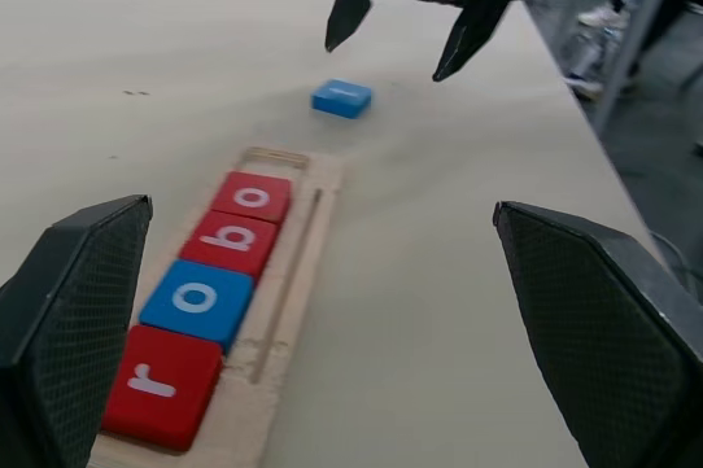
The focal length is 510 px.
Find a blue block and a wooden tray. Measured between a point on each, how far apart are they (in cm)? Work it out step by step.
Blue block: at (200, 301), depth ~ 17.1 cm
Wooden tray: at (223, 459), depth ~ 13.4 cm
Offset in the image plane ~ 3.6 cm
Depth offset = 17.1 - 13.4 = 3.7 cm
Total distance = sqrt(offset in the image plane**2 + depth offset**2) = sqrt(3.6**2 + 3.7**2) = 5.2 cm
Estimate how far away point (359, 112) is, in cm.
32.9
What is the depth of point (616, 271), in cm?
6.8
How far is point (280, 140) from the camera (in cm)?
29.5
